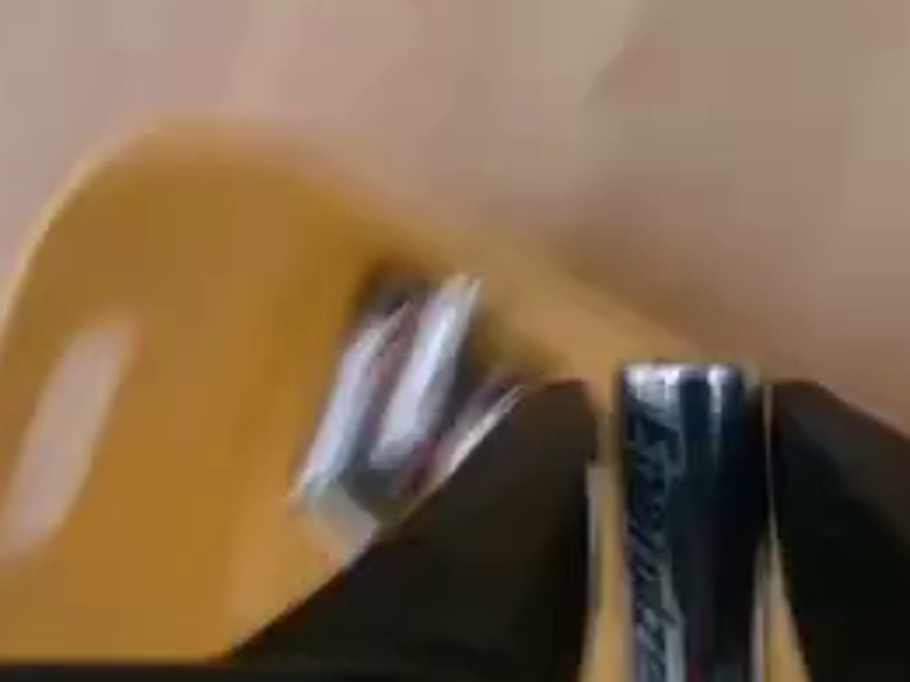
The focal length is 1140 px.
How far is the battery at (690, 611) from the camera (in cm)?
10.9
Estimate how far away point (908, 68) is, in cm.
20.5
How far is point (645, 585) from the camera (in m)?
0.107
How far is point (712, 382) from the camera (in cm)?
10.6
